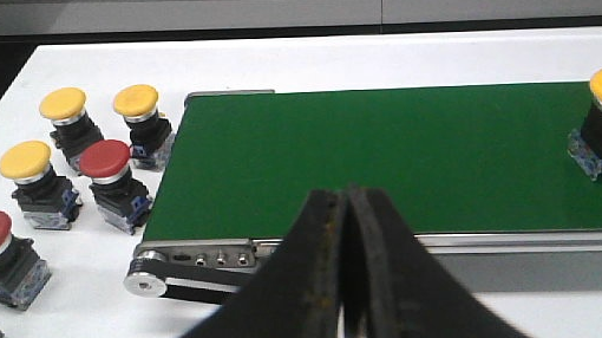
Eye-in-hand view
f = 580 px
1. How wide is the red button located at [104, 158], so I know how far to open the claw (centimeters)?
3.7
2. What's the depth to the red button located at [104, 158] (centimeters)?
44.5
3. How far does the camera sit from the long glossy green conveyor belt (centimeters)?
43.3
